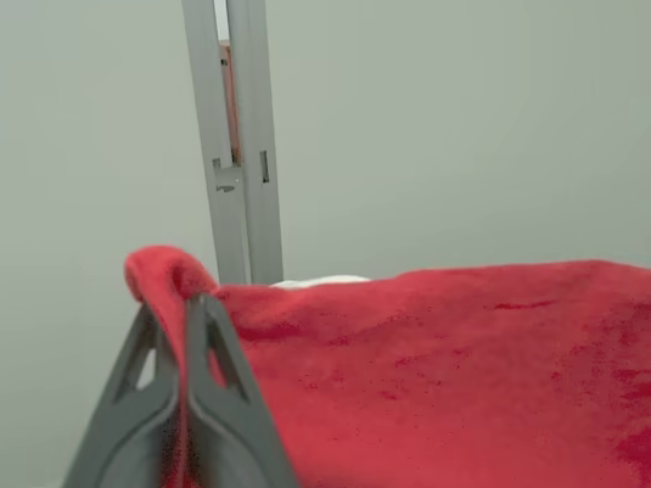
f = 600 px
### the spot at (x=29, y=188) further than 1.1m from cam
Nope

### the spot at (x=556, y=48) further than 1m from cam
Nope

### the spot at (x=180, y=7) further than 0.2m from cam
Yep

### the spot at (x=640, y=174) further than 2.1m from cam
Nope

### the spot at (x=253, y=32) further than 1m from cam
Nope

